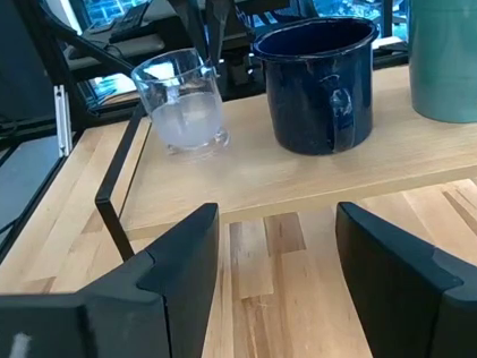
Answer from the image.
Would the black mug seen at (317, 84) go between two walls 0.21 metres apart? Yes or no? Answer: Yes.
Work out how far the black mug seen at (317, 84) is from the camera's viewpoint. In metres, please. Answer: About 0.268 metres.
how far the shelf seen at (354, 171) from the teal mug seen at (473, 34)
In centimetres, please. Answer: About 13.1 centimetres.
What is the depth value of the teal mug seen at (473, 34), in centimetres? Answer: About 26.5 centimetres.
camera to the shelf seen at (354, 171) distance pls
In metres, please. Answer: About 0.286 metres.
